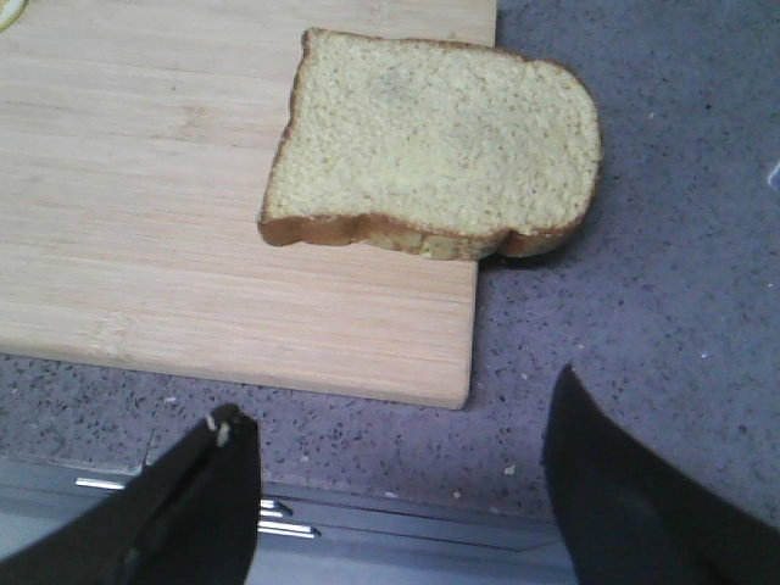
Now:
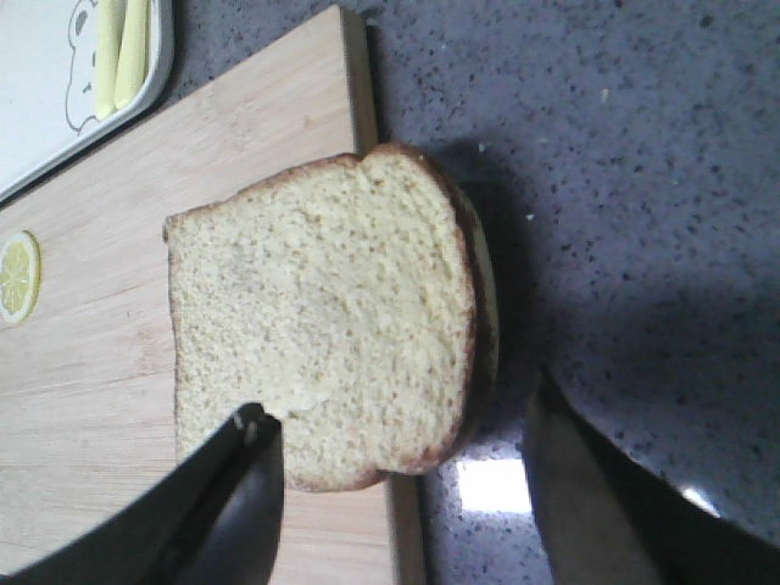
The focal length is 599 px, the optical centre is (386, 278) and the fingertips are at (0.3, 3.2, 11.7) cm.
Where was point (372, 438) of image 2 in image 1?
[509, 212]
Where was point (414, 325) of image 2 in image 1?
[556, 158]
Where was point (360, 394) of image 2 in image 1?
[503, 185]
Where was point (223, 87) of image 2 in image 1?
out of view
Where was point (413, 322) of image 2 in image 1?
[556, 156]
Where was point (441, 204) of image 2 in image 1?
[588, 103]
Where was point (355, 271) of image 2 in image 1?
[513, 116]
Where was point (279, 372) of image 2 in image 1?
[423, 156]
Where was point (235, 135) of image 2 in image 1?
[373, 17]
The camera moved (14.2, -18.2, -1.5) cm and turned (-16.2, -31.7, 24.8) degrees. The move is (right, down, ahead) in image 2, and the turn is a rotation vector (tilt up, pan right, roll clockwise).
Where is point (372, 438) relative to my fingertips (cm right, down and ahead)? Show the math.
Match in image 1: (509, 212)
Lens distortion: small
With the camera's turn undone = (509, 212) rotated by (16.2, 31.7, -24.8) degrees = (866, -187)
Parallax in y = -187 - 438 = -625 px
Pixels from centre = -187 - 278 = -465 px
Depth = (focal length · move down - pixels from centre · move ahead) / parallax = (599 · (-18.2) - (-465) · (-1.5)) / (-625) = (-10901.8 - 697.5) / (-625) = -11599.3 / (-625) = 18.6 cm
Right of the camera = (x - centre x) · depth / focal length = (372 - 386) · 18.6 / 599 = -0.4 cm
Down from the camera = (y - centre y) · depth / focal length = (438 - 278) · 18.6 / 599 = 5.0 cm
Offset = (right, down, depth) - fingertips = (-0.4, 5.0, 18.6) - (0.3, 3.2, 11.7) = (-0.7, 1.8, 6.9) cm
Between the fingers? no
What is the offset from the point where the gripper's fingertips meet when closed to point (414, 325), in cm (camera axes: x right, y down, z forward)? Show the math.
Match in image 1: (556, 158)
Lens distortion: small
With the camera's turn undone = (556, 158) rotated by (16.2, 31.7, -24.8) degrees = (926, -328)
Parallax in y = -328 - 325 = -653 px
Pixels from centre = -328 - 278 = -606 px
Depth = (focal length · move down - pixels from centre · move ahead) / parallax = (599 · (-18.2) - (-606) · (-1.5)) / (-653) = (-10901.8 - 909) / (-653) = -11810.8 / (-653) = 18.1 cm
Right of the camera = (x - centre x) · depth / focal length = (414 - 386) · 18.1 / 599 = 0.8 cm
Down from the camera = (y - centre y) · depth / focal length = (325 - 278) · 18.1 / 599 = 1.4 cm
Offset = (right, down, depth) - fingertips = (0.8, 1.4, 18.1) - (0.3, 3.2, 11.7) = (0.5, -1.8, 6.4) cm
Between the fingers? no
